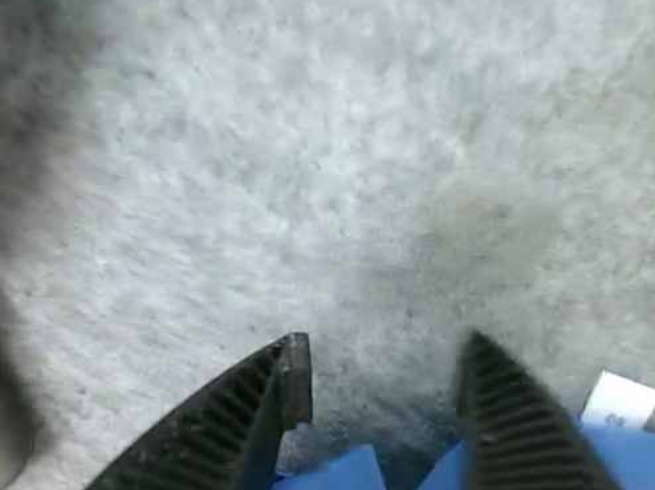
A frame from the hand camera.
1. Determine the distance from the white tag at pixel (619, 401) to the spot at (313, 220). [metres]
0.091 m
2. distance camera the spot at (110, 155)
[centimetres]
12.7 cm
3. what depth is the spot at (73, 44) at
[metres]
0.117 m
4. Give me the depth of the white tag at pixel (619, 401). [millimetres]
151 mm
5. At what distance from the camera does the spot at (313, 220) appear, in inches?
5.2 in
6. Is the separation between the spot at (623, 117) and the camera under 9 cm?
nope
